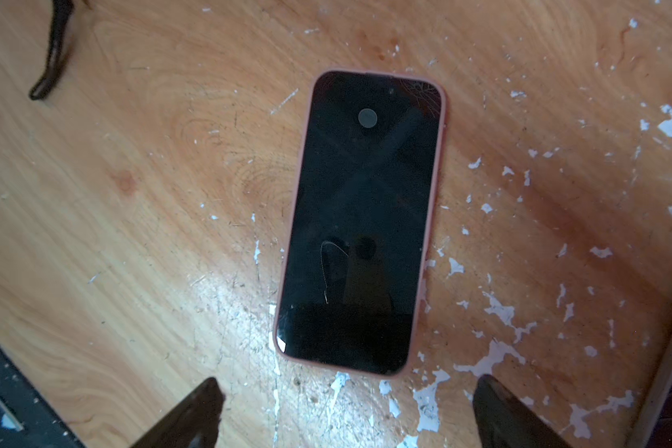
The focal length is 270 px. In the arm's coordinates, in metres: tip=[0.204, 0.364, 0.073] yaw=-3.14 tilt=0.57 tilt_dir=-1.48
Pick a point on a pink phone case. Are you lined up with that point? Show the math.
Pink phone case: pixel (340, 69)
Where the gripper would land: (356, 349)
Offset right in the image ≈ -0.010 m
Offset up in the image ≈ 0.147 m
Image right, in the arm's axes = (cos(yaw), sin(yaw)) = (cos(-3.14), sin(-3.14)) = (-1.000, -0.002)
Image up, in the arm's axes = (-sin(yaw), cos(yaw)) = (0.002, -1.000)
Move = offset right × image right + offset up × image up = -0.010 × (-1.000, -0.002) + 0.147 × (0.002, -1.000) = (0.010, -0.147) m
Goal = tip + move = (0.204, 0.364) + (0.010, -0.147) = (0.214, 0.217) m
Length of the move = √(0.010² + (-0.147)²) = 0.147 m
Lined up (within 0.02 m)? 0.147 ≥ 0.02, so no
